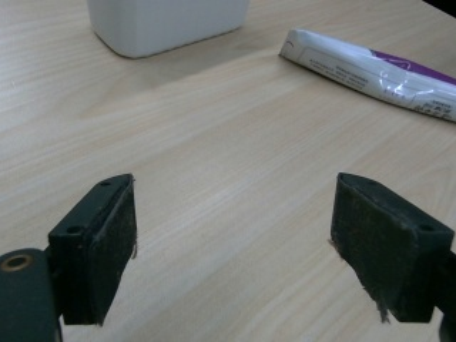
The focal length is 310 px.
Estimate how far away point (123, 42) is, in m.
0.240
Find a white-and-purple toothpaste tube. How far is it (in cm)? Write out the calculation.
Location: (379, 74)
Edges: (387, 100), (402, 58)
Span in the image = sqrt((402 - 387)^2 + (100 - 58)^2) = 45 px
Real span: about 3.6 cm
Distance = focal length * real span / span in the image = 310 * 3.6 / 45 = 24.8 cm
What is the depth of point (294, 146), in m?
0.227
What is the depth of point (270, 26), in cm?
33.4
